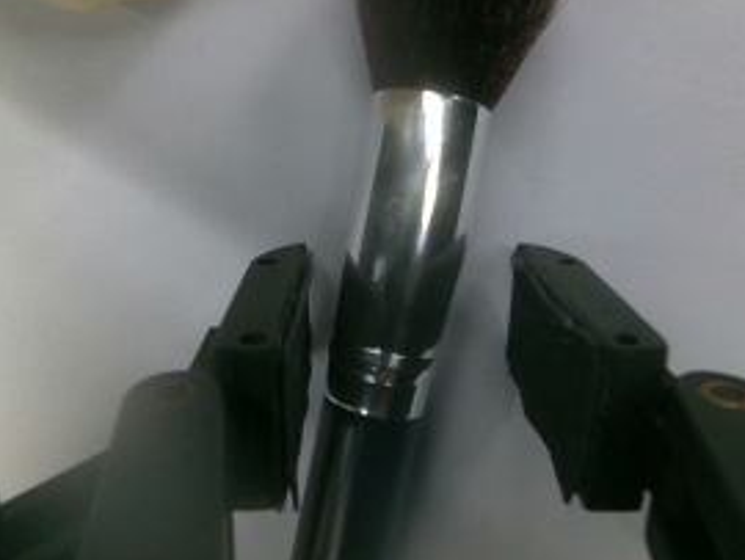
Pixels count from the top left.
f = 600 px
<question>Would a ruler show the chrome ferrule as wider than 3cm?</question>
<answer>No.</answer>
